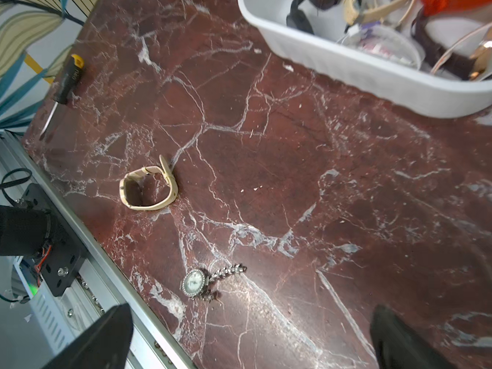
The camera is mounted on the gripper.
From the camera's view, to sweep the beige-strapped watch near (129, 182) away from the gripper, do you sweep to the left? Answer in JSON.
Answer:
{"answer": "yes"}
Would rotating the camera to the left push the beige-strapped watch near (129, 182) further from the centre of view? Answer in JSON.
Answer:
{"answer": "no"}
